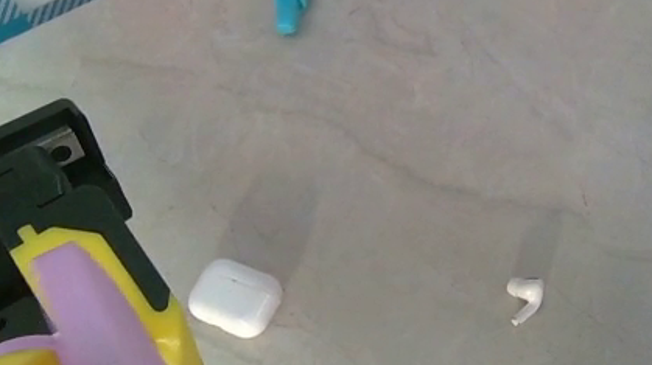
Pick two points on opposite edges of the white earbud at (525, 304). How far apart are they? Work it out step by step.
Physical size ≈ 2.7 cm
Opposite edges: (525, 278), (525, 322)
Size in the image = 322 − 278 = 44 px
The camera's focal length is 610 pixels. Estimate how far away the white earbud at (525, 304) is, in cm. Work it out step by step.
Distance from the camera = focal length × physical size / size in the image = 610 × 2.7 / 44 = 37.4 cm
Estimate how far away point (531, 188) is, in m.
0.448
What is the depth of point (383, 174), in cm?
47.3
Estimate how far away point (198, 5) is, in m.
0.644
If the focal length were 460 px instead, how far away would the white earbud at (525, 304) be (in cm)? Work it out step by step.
Distance from the camera = focal length × physical size / size in the image = 460 × 2.7 / 44 = 28.2 cm
